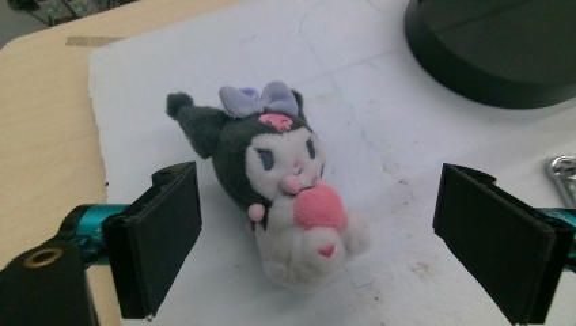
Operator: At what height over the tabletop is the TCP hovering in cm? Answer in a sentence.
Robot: I'd estimate 8.9 cm.
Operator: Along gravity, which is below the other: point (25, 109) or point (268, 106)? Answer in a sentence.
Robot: It's point (25, 109).
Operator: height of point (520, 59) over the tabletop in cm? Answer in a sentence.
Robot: It's 2.5 cm up.
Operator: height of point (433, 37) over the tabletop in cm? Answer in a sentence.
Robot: Its height is 3.3 cm.
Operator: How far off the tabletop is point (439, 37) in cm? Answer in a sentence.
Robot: Its height is 3.3 cm.
